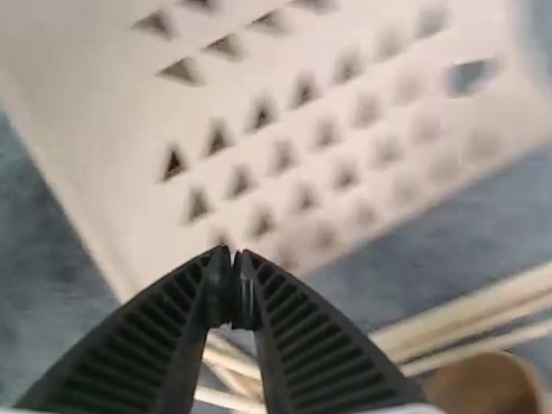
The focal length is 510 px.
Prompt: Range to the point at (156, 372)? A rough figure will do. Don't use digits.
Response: Nine centimetres.

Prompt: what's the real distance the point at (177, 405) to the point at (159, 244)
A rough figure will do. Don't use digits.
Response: Ten centimetres.

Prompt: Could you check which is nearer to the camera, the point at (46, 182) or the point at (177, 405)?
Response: The point at (177, 405).

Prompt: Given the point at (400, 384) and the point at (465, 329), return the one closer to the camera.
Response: The point at (400, 384).

